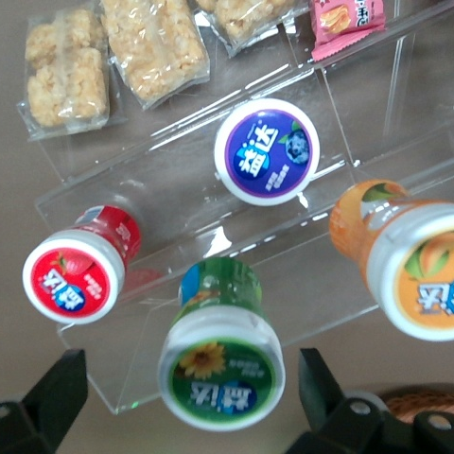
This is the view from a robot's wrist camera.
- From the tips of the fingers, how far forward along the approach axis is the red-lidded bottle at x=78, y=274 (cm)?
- 5.5 centimetres
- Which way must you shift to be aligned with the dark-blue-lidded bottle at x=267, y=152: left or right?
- Right
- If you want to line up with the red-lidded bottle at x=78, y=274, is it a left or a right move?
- Left
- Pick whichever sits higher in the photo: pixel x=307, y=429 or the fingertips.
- The fingertips
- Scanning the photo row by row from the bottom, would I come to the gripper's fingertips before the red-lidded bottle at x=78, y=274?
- Yes
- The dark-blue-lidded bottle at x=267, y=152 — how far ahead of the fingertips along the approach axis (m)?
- 0.044 metres
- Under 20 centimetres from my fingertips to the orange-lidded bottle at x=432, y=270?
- Yes
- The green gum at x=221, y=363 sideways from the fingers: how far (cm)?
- Right: 1.1 centimetres
